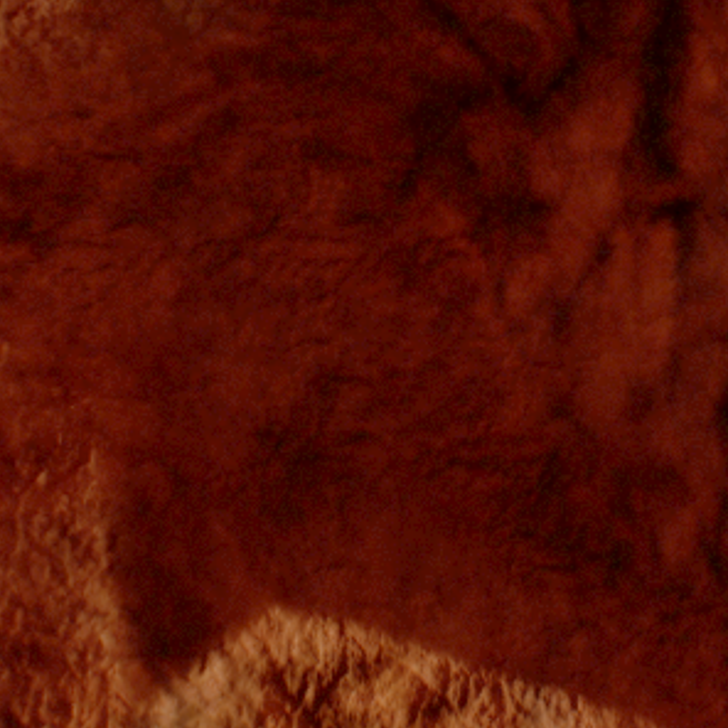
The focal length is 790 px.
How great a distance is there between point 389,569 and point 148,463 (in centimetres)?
108

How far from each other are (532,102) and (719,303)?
1512 mm

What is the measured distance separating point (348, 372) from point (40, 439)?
115cm

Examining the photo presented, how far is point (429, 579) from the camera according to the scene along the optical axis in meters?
3.61

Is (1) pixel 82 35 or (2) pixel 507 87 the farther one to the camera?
(2) pixel 507 87

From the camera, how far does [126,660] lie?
10.8 feet

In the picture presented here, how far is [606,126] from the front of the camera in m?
3.48

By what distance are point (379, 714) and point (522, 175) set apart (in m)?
2.26

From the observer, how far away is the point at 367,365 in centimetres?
349

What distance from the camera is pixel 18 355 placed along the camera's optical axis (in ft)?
10.5

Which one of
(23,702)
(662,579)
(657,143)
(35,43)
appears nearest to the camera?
(35,43)

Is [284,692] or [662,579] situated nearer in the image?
[284,692]

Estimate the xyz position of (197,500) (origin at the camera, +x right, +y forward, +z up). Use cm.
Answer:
(-62, 340, -49)

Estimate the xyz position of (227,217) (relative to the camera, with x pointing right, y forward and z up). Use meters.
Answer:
(-0.53, 3.19, 0.60)

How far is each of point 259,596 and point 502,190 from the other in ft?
6.31

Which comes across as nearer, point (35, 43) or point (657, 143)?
point (35, 43)

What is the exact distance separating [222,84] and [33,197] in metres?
0.81

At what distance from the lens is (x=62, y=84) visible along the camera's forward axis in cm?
303

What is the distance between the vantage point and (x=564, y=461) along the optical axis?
147 inches

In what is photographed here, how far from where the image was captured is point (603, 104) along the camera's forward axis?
346cm

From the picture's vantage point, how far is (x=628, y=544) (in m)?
3.83

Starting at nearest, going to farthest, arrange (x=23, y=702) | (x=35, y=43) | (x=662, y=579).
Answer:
(x=35, y=43) → (x=23, y=702) → (x=662, y=579)

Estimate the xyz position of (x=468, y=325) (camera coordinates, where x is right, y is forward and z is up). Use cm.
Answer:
(47, 352, 18)
